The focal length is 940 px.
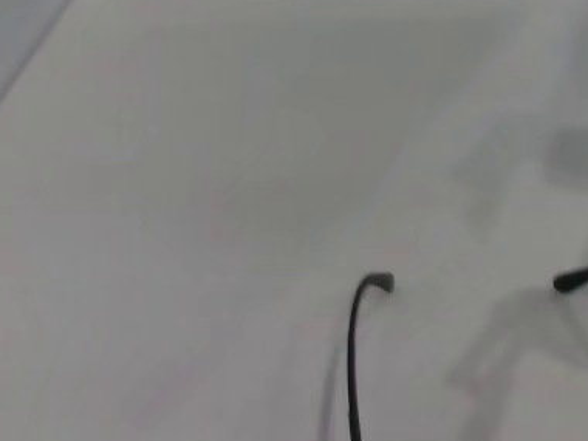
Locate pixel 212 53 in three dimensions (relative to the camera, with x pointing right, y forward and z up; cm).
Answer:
(-4.9, 56.4, 10.0)

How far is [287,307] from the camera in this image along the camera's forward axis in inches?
15.52

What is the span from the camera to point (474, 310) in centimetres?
38.0

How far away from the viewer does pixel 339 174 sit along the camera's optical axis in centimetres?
45.9

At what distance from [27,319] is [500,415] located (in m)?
0.20

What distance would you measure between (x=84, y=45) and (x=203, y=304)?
254 millimetres

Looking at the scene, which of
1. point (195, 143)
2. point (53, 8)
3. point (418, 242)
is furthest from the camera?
point (53, 8)

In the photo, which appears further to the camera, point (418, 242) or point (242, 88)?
point (242, 88)

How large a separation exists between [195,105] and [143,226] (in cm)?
10.2

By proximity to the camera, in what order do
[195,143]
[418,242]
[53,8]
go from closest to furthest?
[418,242] < [195,143] < [53,8]

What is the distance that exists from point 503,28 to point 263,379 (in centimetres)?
28.1

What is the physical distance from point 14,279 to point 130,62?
185 mm

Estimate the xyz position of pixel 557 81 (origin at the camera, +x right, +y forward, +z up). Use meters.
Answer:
(0.139, 0.497, 0.073)

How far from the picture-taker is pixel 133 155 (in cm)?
49.1

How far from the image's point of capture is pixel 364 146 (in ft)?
1.56

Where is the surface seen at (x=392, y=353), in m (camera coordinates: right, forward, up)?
(0.038, 0.368, -0.052)

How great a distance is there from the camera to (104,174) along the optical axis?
1.583 feet

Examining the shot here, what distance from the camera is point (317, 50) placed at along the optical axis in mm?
551

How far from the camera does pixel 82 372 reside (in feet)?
1.25

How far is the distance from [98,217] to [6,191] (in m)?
0.06

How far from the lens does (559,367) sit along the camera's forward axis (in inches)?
13.94

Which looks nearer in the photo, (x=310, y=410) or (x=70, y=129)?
(x=310, y=410)

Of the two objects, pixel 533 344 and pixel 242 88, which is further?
pixel 242 88
